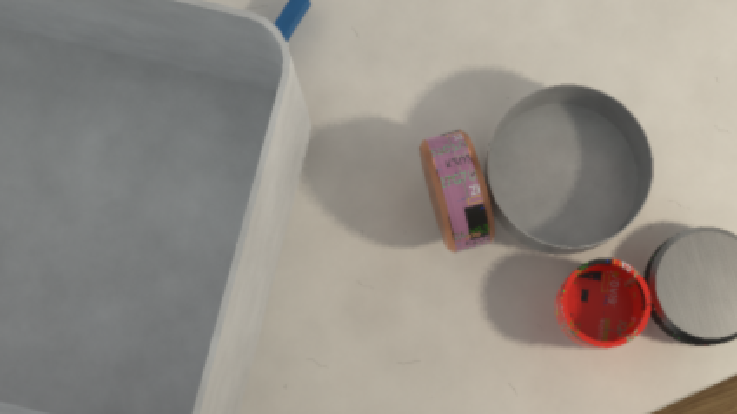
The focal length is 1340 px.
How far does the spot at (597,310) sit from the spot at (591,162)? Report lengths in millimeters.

111

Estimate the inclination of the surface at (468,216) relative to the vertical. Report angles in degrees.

55

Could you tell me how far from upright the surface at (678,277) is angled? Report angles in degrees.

90

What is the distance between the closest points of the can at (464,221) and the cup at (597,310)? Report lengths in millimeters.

59

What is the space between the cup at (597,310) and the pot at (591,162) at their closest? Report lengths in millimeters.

9

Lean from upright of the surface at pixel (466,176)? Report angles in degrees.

86

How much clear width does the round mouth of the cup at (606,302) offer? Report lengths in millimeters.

55

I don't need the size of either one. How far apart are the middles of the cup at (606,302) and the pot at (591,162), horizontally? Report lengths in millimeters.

100

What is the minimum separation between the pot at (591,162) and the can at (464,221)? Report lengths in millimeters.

5

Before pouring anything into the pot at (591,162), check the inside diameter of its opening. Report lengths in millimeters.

116

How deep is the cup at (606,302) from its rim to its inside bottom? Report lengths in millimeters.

46

